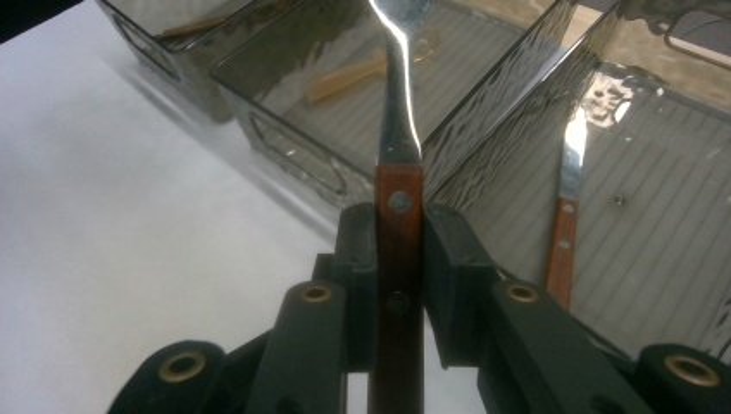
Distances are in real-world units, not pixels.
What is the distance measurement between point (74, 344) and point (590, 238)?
34.2cm

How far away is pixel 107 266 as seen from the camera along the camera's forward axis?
10.45 inches

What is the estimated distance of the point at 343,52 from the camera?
343mm

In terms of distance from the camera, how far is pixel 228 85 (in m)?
0.24

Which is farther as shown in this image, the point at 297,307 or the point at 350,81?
the point at 350,81

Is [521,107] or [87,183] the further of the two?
[87,183]

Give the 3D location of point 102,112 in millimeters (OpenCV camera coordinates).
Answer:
(-243, -89, 345)

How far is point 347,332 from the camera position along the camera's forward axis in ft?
0.22

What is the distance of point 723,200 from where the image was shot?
0.823 ft

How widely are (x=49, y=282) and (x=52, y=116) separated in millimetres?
176

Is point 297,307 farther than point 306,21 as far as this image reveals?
No

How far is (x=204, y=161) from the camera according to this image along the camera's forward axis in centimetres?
30.6

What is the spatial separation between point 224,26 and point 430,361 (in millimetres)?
265

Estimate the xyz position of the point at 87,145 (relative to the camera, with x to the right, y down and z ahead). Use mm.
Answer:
(-243, -55, 326)

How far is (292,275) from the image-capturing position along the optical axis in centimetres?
25.1

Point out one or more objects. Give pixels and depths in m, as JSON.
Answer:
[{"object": "fork handle", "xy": [397, 225], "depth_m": 0.088}, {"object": "wooden-handled knife", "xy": [566, 214], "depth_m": 0.246}]

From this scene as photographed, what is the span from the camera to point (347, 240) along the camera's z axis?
0.266 ft

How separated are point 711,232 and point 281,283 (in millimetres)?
281
